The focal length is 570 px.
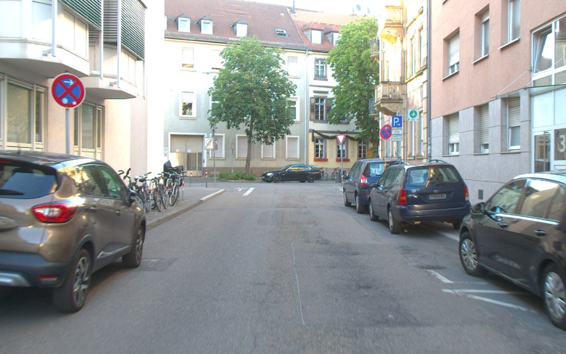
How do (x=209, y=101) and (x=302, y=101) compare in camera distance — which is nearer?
(x=209, y=101)

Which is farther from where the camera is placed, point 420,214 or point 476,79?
point 476,79

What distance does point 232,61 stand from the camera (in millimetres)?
45433

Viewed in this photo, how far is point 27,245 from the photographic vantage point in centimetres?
553

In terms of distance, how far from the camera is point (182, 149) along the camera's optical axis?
51.9 m

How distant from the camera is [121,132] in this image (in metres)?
20.5

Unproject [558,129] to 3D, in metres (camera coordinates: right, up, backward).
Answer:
(6.72, 1.11, -13.71)

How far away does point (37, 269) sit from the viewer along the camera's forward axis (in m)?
5.49

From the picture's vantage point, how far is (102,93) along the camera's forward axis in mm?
17157

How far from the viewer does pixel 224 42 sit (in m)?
52.0

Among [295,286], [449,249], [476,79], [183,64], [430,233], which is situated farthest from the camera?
[183,64]

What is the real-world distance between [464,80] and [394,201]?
7846mm

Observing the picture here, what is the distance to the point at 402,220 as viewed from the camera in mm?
12572

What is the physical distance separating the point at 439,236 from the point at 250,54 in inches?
1438

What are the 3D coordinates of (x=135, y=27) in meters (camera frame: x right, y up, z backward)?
(-4.61, 4.44, -17.67)

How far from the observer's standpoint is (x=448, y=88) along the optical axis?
20389mm

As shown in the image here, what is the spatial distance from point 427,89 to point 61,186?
1963 centimetres

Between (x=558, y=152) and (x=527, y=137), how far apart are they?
816 mm

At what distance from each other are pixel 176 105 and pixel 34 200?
4629cm

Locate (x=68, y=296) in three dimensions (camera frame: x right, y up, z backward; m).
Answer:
(-2.13, -1.13, -5.72)

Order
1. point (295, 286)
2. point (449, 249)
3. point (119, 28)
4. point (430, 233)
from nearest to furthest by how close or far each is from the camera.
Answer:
point (295, 286)
point (449, 249)
point (430, 233)
point (119, 28)

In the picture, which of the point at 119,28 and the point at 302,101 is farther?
the point at 302,101

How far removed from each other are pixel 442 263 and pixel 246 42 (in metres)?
40.8
